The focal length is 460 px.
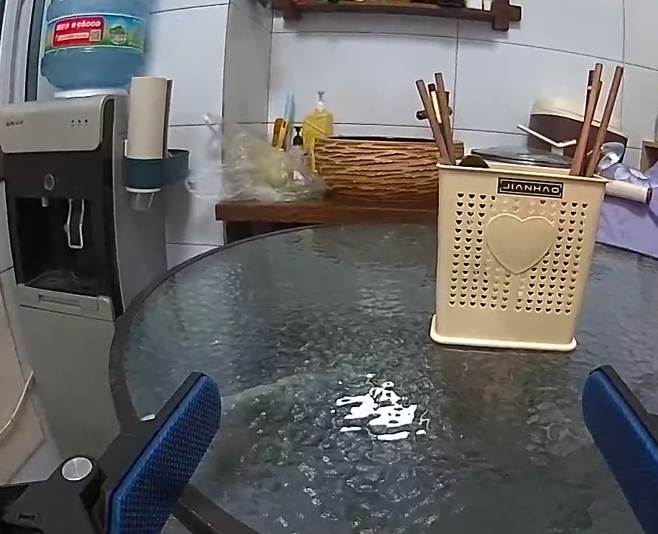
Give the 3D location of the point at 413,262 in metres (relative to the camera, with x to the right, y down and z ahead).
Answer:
(0.117, -0.006, 0.623)

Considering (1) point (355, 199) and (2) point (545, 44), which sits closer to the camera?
(1) point (355, 199)

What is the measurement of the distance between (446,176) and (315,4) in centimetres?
113.0

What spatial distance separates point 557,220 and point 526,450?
0.18m

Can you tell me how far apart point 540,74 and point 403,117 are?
0.47 m

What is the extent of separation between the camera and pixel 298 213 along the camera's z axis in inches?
40.04

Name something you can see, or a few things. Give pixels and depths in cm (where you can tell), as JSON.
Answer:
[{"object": "dark pebbled-glass bench", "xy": [286, 322]}, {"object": "cream holder", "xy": [515, 255], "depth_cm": 34.5}]

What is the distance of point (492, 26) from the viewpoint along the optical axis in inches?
48.25

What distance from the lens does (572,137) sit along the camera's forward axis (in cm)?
106.5

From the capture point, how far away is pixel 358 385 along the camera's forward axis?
33.4cm

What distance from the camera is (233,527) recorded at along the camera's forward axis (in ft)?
0.64

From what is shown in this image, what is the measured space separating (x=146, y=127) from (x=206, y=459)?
30.24 inches

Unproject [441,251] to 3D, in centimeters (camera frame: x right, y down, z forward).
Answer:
(9.2, -1.2, 36.3)

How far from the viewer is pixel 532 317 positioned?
36.0 centimetres

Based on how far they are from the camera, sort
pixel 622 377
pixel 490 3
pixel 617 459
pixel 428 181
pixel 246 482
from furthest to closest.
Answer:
pixel 490 3
pixel 428 181
pixel 622 377
pixel 246 482
pixel 617 459

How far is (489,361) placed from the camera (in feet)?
1.18

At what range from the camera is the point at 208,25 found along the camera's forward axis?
37.95 inches

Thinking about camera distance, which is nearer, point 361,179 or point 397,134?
point 361,179
